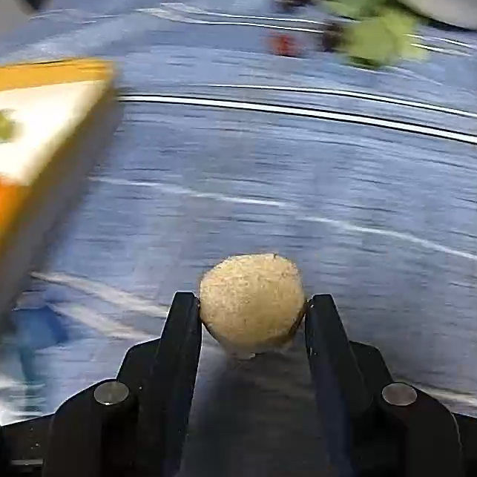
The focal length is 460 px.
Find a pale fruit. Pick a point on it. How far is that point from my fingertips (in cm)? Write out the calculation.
Where the fingertips would meet: pixel (251, 312), depth ≈ 12.9 cm
Pale fruit: pixel (251, 302), depth ≈ 11.3 cm
Forward = object depth - fingertip depth = 11.3 - 12.9 = -1.6 cm
Right of the fingertips ≈ 0.0 cm
Down from the fingertips ≈ -0.7 cm
Straight-line distance = √(forward² + right² + down²) = √((-1.6)² + 0.0² + (-0.7)²) = 1.7 cm
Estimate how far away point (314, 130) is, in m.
0.262
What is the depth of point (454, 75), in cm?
28.6
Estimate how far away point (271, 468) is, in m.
0.141
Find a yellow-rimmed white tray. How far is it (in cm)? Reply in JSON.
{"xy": [62, 150], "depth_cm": 23.2}
